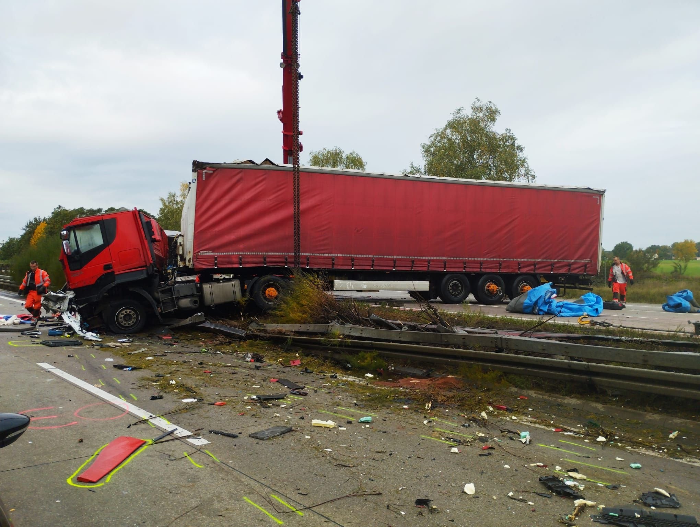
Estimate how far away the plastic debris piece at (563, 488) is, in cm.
331.4
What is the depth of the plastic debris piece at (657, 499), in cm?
316.2
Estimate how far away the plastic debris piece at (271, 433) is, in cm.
441.0
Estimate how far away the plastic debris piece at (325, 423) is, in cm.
466.0
